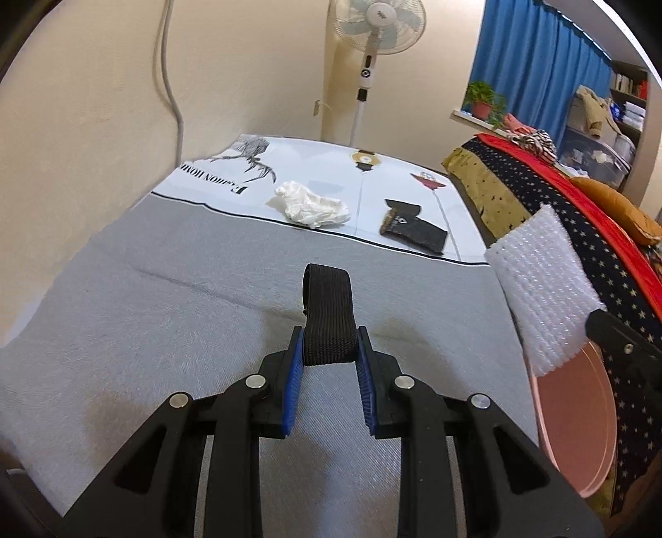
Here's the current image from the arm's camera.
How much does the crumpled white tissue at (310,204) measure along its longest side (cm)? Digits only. 9.3
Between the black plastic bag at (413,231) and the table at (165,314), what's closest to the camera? table
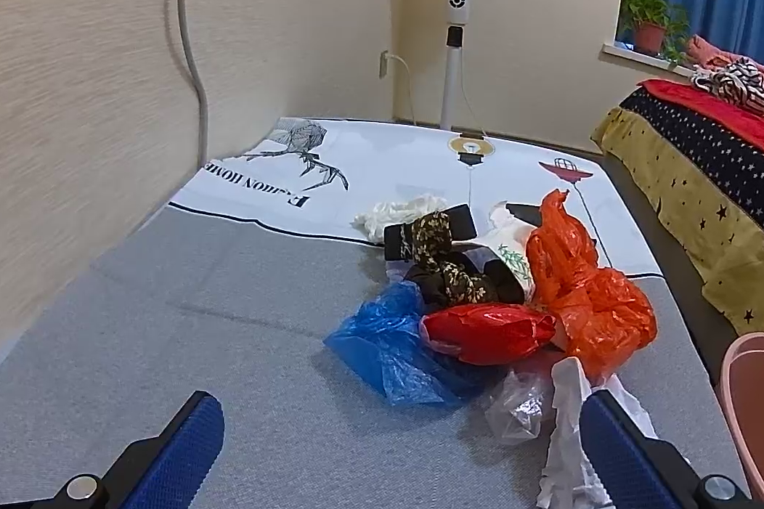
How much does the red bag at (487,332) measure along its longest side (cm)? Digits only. 7.4
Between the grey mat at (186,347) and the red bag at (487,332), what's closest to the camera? red bag
